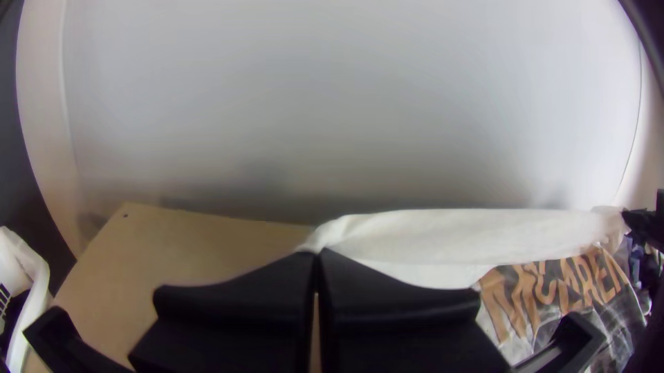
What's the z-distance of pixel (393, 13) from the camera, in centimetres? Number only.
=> 22.2
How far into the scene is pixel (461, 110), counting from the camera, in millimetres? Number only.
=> 286
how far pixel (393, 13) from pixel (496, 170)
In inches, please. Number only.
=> 12.2
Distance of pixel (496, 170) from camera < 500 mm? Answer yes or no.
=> yes
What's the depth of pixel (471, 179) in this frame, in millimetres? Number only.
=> 347
